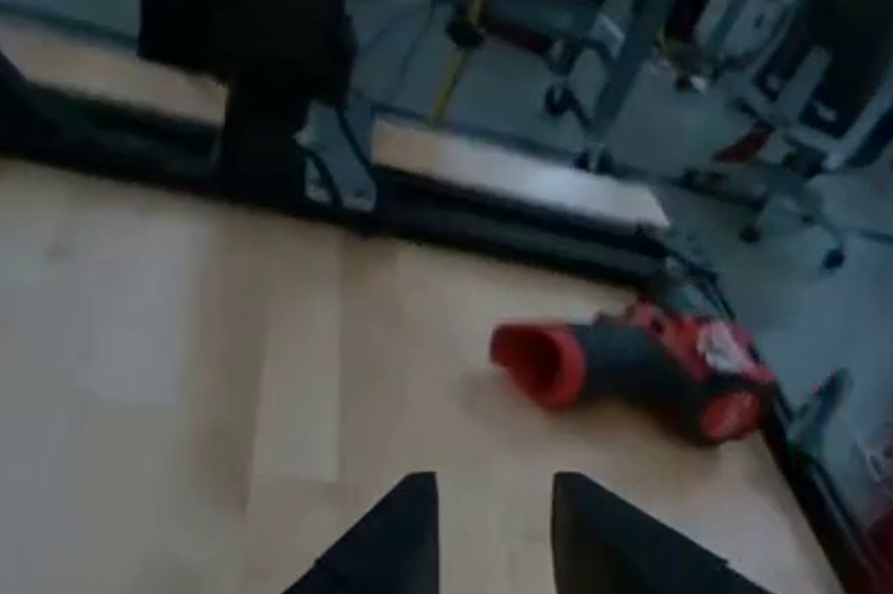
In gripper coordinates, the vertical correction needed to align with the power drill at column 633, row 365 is 93 millimeters down.
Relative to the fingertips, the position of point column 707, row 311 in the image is higher.
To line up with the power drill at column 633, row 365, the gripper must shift right.
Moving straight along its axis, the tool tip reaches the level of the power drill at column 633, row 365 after 323 millimeters.
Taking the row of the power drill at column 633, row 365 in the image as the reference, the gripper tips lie below it.
